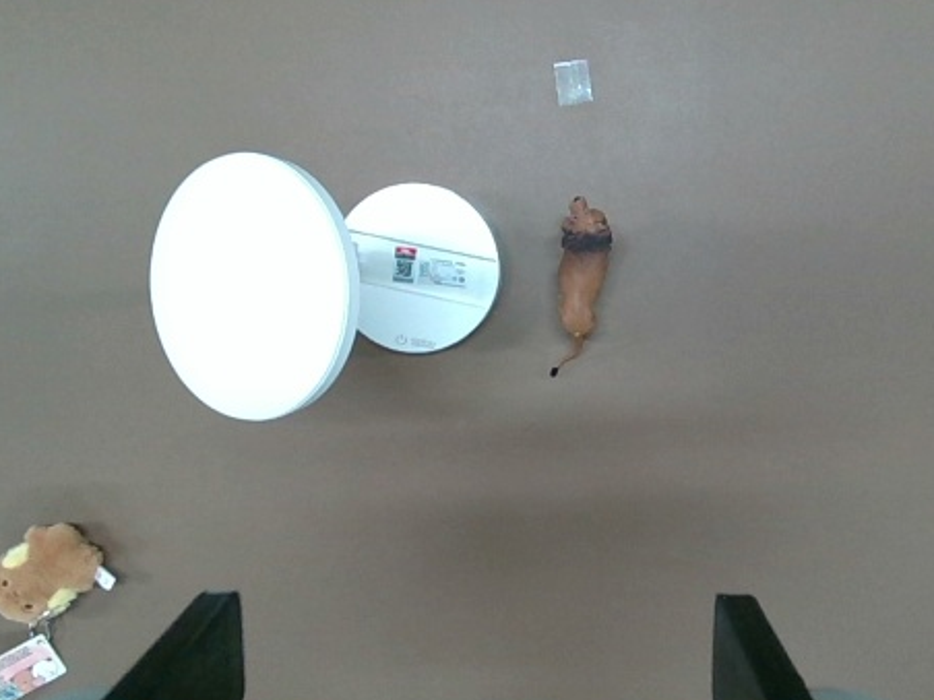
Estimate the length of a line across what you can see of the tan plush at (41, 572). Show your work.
Physical size ≈ 5.8 cm
Opposite edges: (17, 545), (69, 604)
Apparent size = √((69 - 17)² + (604 - 545)²) = 79 px
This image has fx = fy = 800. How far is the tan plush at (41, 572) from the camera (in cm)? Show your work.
Distance = focal length · physical size / apparent size = 800 · 5.8 / 79 = 58.7 cm
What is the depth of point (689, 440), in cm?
58.4
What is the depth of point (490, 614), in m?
0.603
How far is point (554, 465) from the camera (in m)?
0.591
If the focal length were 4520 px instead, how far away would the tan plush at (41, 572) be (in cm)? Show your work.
Distance = focal length · physical size / apparent size = 4520 · 5.8 / 79 = 331.8 cm
